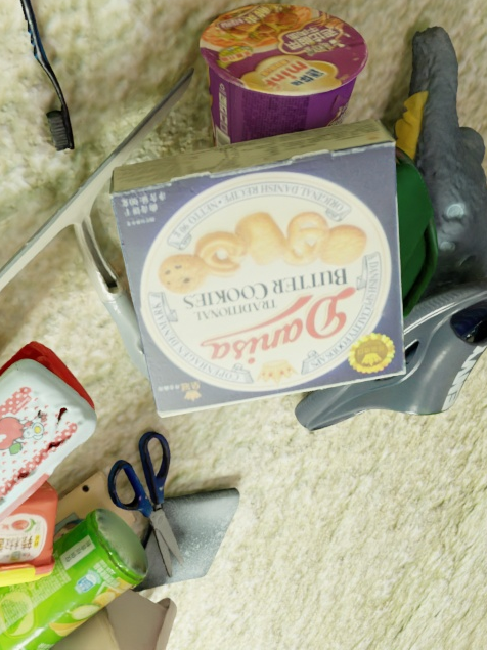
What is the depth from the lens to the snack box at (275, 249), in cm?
64.0
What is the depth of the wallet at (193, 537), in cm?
94.1
